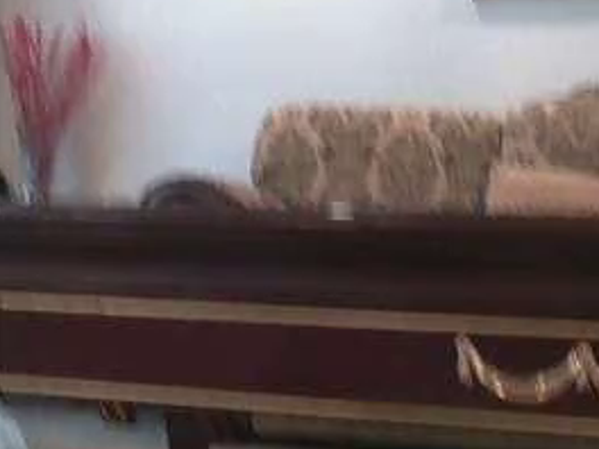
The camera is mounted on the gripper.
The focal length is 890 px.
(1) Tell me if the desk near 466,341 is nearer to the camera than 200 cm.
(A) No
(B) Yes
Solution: B
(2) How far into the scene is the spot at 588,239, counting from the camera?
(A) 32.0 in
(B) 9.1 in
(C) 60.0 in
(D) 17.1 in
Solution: A
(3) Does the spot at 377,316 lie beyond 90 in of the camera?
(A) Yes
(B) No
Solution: B
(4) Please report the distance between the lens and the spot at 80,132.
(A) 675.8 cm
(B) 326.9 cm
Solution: B
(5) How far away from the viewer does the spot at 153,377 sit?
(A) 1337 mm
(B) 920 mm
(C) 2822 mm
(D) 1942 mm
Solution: B
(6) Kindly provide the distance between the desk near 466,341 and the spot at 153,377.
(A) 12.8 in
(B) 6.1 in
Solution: A
